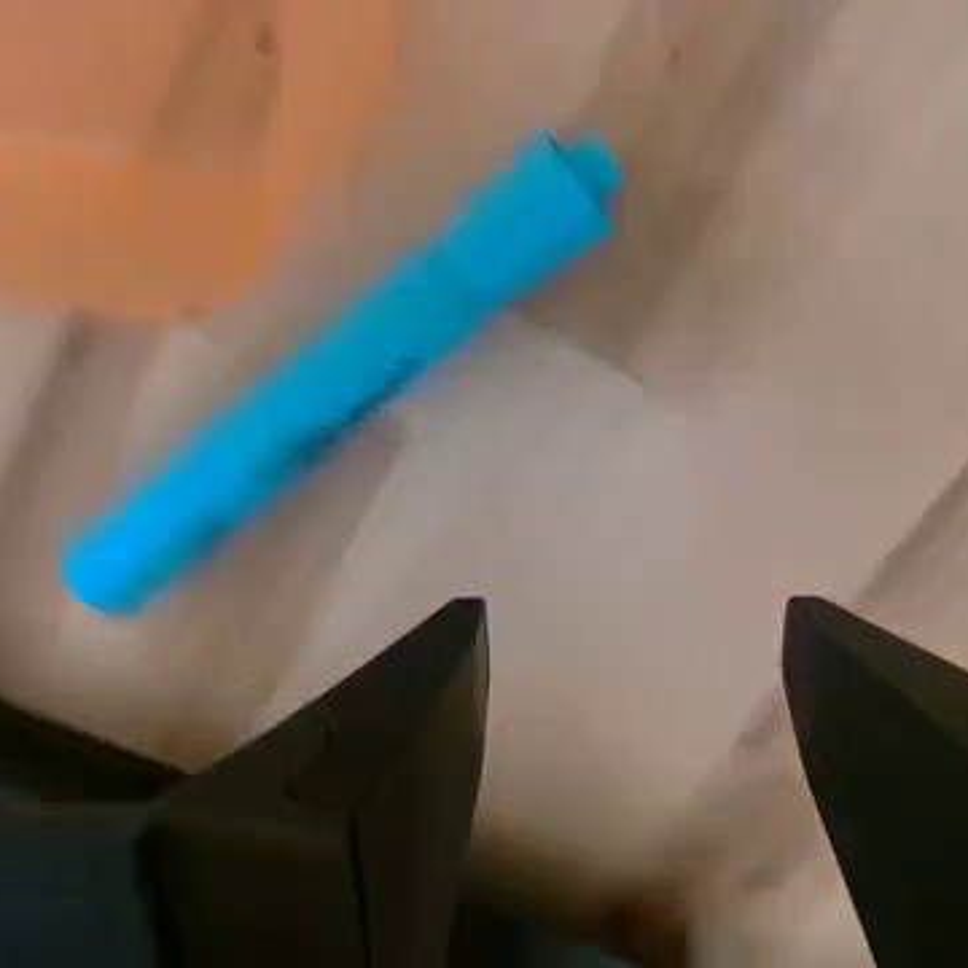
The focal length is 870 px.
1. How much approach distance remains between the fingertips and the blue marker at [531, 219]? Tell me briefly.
Looks like 3.9 centimetres.
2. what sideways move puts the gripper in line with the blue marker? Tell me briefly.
1.5 centimetres left.
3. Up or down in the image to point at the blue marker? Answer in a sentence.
Head up to aim at the blue marker.
